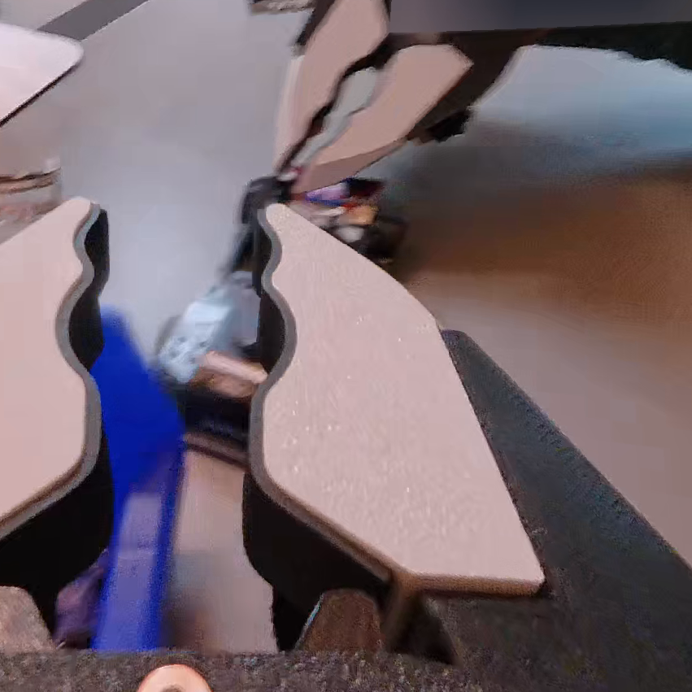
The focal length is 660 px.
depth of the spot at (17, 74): 410 millimetres
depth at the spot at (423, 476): 79 millimetres
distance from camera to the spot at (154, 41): 454 millimetres
